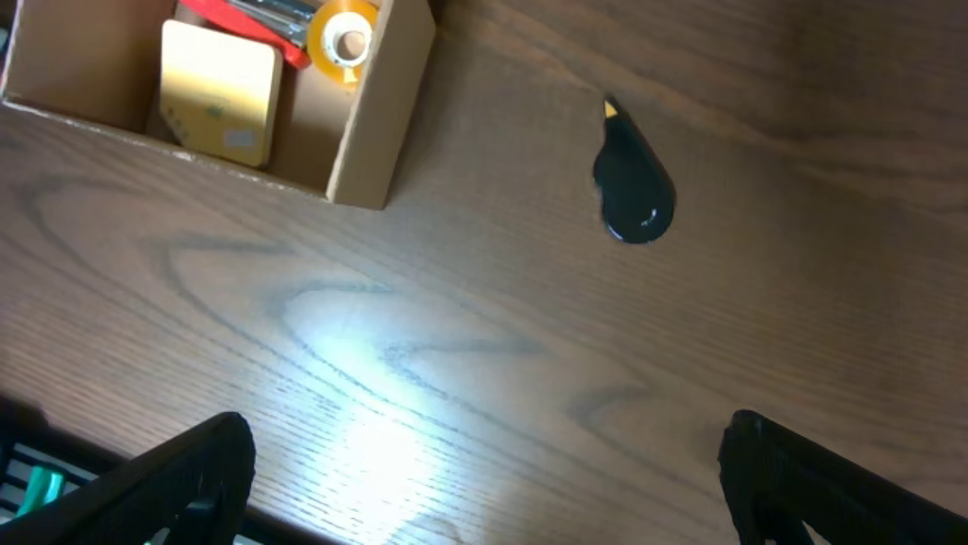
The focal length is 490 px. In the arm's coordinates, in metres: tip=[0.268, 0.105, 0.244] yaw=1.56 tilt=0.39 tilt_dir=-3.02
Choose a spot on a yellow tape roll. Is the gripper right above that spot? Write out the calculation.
Yellow tape roll: at (348, 46)
Spot straight below the gripper: (500, 305)
Gap right in the picture ≈ -0.105 m
Gap up in the picture ≈ 0.177 m
Picture right, in the arm's axes = (cos(yaw), sin(yaw)) = (cos(1.56), sin(1.56)) = (0.011, 1.000)
Picture up, in the arm's axes = (-sin(yaw), cos(yaw)) = (-1.000, 0.011)
Move = gap right × picture right + gap up × picture up = -0.105 × (0.011, 1.000) + 0.177 × (-1.000, 0.011) = (-0.178, -0.103) m
Goal = tip + move = (0.268, 0.105) + (-0.178, -0.103) = (0.090, 0.002) m
Length of the move = √((-0.178)² + (-0.103)²) = 0.206 m
Lined up (within 0.02 m)? 0.206 ≥ 0.02, so no
